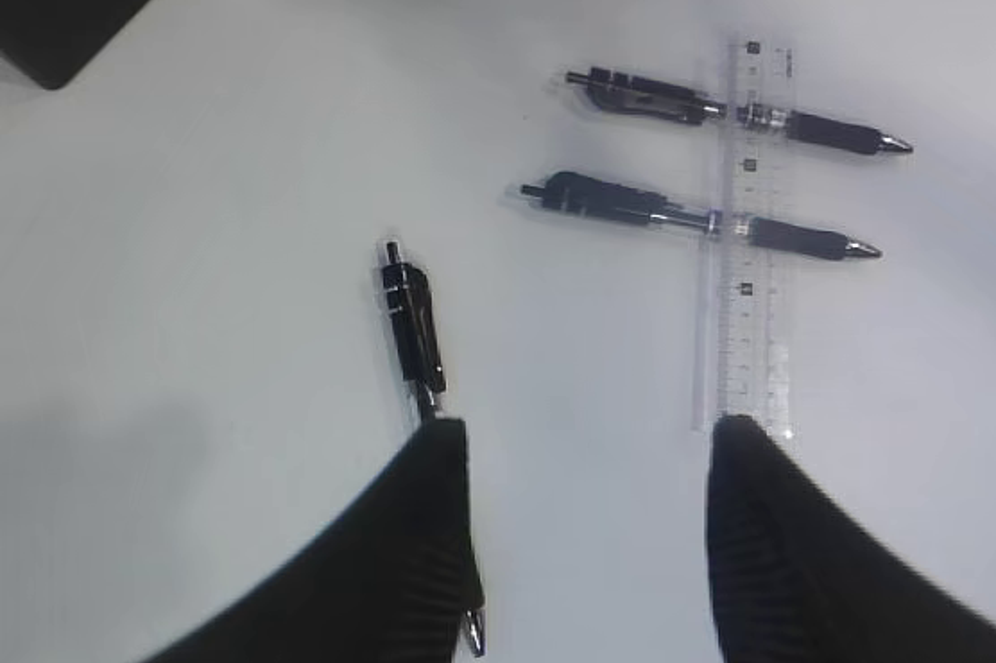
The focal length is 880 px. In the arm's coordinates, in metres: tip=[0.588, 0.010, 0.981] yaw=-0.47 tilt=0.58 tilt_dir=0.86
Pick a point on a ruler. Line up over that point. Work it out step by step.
Ruler: at (755, 278)
Going straight down, the gripper lands at: (494, 440)
Error right in the image: about 0.101 m
Error up in the image: about 0.064 m
Image right, in the arm's axes = (cos(yaw), sin(yaw)) = (cos(-0.47), sin(-0.47)) = (0.892, -0.453)
Image up, in the arm's axes = (-sin(yaw), cos(yaw)) = (0.453, 0.892)
Move = error right * image right + error up * image up = 0.101 * (0.892, -0.453) + 0.064 * (0.453, 0.892) = (0.119, 0.011) m
Goal = tip + move = (0.588, 0.010) + (0.119, 0.011) = (0.707, 0.021) m
Distance to move = sqrt(0.119^2 + 0.011^2) = 0.120 m
Lined up to begin with (within 0.02 m)? 0.120 >= 0.02, so no
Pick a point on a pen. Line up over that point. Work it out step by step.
Pen: at (570, 192)
Going straight down, the gripper lands at: (494, 440)
Error right in the image: about 0.026 m
Error up in the image: about 0.093 m
Image right, in the arm's axes = (cos(yaw), sin(yaw)) = (cos(-0.47), sin(-0.47)) = (0.892, -0.453)
Image up, in the arm's axes = (-sin(yaw), cos(yaw)) = (0.453, 0.892)
Move = error right * image right + error up * image up = 0.026 * (0.892, -0.453) + 0.093 * (0.453, 0.892) = (0.065, 0.071) m
Goal = tip + move = (0.588, 0.010) + (0.065, 0.071) = (0.653, 0.081) m
Distance to move = sqrt(0.065^2 + 0.071^2) = 0.096 m
Lined up to begin with (within 0.02 m)? 0.096 >= 0.02, so no
